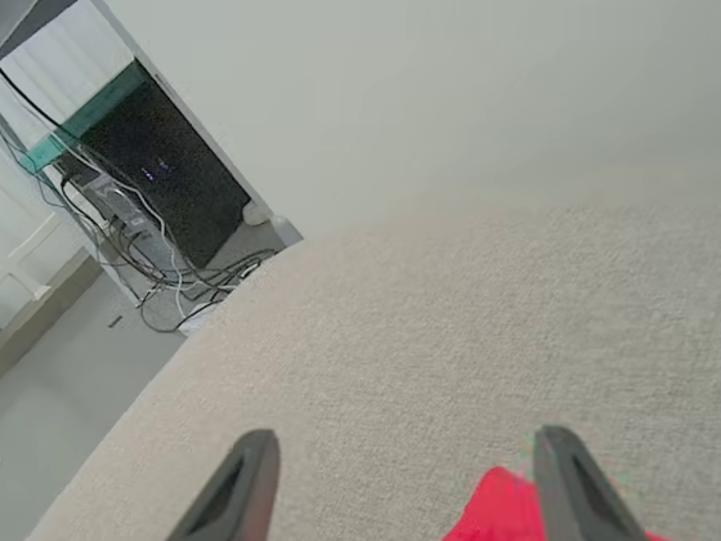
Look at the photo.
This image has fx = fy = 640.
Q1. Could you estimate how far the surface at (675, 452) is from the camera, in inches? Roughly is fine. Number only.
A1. 8

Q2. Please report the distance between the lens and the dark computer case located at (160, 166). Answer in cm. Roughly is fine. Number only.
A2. 142

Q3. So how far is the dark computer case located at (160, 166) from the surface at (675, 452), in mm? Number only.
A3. 1357

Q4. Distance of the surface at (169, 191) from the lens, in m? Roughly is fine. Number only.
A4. 1.42

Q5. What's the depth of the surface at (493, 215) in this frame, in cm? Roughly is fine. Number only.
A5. 42

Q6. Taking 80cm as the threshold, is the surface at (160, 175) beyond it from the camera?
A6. yes

